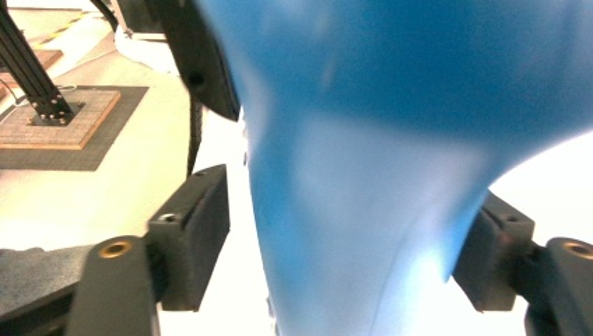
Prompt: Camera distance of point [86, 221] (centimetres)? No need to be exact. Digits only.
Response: 96

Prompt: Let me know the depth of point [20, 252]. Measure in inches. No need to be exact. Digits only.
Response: 13

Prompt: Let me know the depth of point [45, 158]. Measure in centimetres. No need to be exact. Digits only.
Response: 114

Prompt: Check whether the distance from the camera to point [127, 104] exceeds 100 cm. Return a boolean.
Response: True

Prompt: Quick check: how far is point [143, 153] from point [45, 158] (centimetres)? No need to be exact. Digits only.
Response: 36

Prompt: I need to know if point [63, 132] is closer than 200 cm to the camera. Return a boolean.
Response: True

